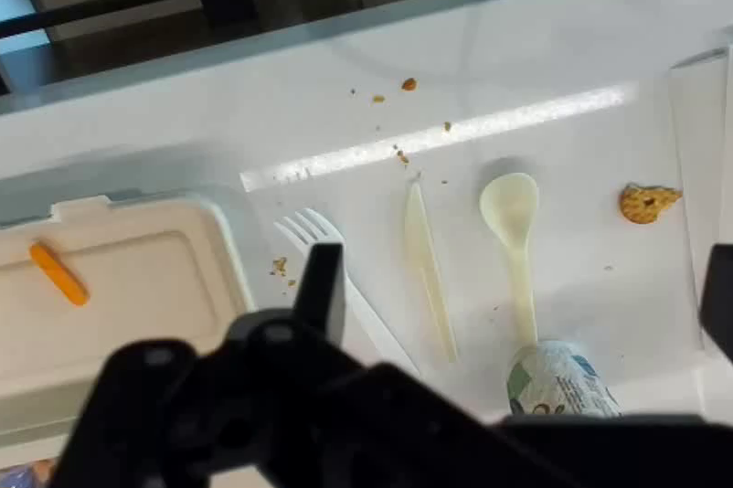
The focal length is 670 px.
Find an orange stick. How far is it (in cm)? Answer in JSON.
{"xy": [43, 255], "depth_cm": 38.9}
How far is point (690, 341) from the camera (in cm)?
48.9
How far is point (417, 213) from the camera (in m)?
0.409
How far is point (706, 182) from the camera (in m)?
0.417
